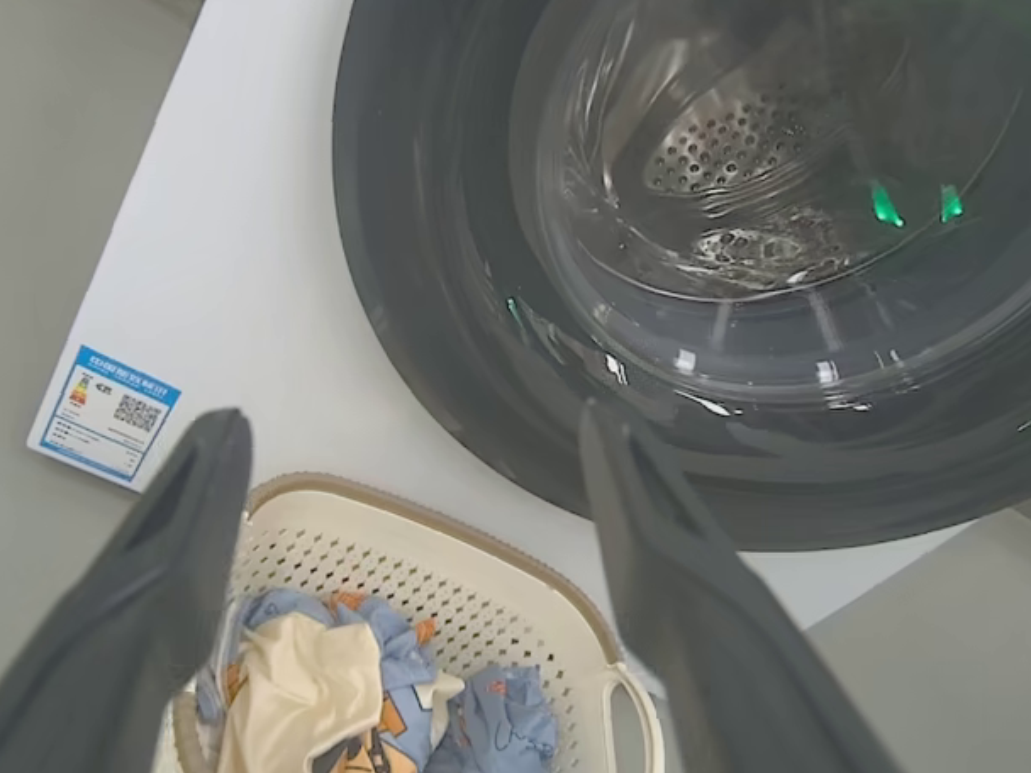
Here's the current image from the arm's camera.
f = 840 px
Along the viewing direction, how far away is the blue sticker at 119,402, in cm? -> 53.4 cm
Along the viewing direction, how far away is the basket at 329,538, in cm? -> 56.6 cm
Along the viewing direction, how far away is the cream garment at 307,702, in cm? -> 49.6 cm
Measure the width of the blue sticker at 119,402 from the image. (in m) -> 0.065 m
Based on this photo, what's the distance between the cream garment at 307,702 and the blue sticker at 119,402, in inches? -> 8.5 in
